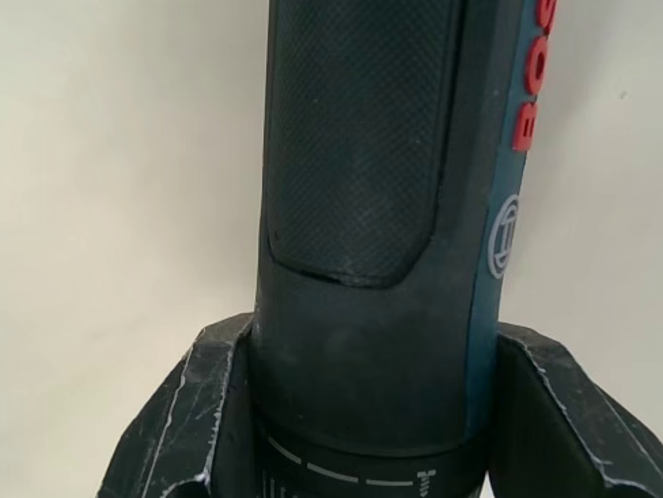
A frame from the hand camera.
- distance point 329,98 to the collar at pixel 362,470 (millimeters): 49
- real distance point 296,374 to point 423,372 (millimeters): 17
- the collar at pixel 362,470 depth from viewpoint (millimeters): 72
- measured depth of point 423,372 (millimeters): 68
- point 329,98 depth estimate (millimeters): 63
- sensor-to-point 103,321 distance (millimeters): 116
- range to point 296,374 (millimeters): 72
- true distance point 103,321 to point 265,295 (millimeters): 60
